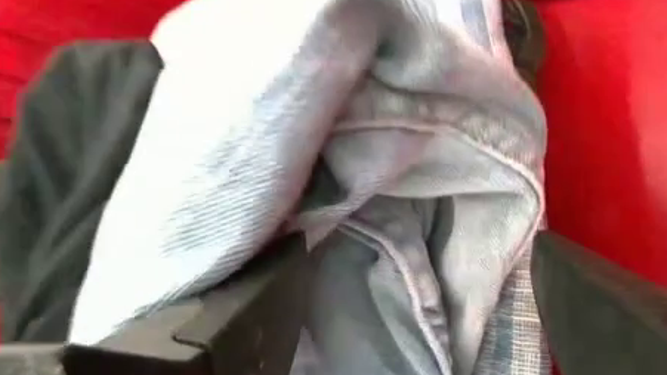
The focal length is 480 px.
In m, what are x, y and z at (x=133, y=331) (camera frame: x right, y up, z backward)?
(-0.026, -0.019, -0.065)

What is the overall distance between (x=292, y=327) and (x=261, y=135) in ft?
0.124

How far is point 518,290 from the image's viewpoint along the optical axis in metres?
0.117

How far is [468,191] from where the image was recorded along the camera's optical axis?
0.113 meters

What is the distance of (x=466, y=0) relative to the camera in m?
0.119

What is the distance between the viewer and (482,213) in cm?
11.7

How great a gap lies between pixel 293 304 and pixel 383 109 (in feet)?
0.143

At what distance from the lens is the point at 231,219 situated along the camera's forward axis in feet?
0.267

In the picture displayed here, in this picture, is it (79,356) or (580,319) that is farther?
(580,319)

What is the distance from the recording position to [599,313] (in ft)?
0.262

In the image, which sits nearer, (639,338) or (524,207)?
(639,338)

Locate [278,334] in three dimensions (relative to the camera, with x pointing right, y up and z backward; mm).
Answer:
(-10, -26, -87)

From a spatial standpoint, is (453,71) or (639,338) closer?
(639,338)

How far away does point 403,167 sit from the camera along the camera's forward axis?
10.7cm

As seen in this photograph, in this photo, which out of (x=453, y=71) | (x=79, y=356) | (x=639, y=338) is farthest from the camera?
(x=453, y=71)

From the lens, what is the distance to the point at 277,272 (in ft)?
0.281

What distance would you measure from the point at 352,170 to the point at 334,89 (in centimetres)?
2.1

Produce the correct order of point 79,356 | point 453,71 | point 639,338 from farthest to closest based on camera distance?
1. point 453,71
2. point 639,338
3. point 79,356

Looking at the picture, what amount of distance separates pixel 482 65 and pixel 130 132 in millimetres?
84

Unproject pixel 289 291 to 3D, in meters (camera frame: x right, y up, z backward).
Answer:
(-0.008, -0.020, -0.092)

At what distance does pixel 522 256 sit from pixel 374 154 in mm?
47

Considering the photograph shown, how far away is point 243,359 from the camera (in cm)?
7.3

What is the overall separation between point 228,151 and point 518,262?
0.250 feet
